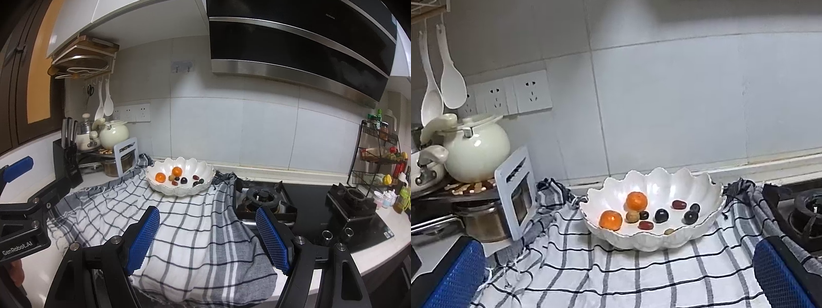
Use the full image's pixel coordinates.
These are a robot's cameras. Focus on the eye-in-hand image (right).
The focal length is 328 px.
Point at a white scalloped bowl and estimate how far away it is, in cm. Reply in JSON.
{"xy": [703, 196], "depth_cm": 66.9}
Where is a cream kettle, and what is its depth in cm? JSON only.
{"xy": [476, 148], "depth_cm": 62.2}
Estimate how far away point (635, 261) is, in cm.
54.0
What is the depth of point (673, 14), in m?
0.670
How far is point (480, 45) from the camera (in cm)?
71.0
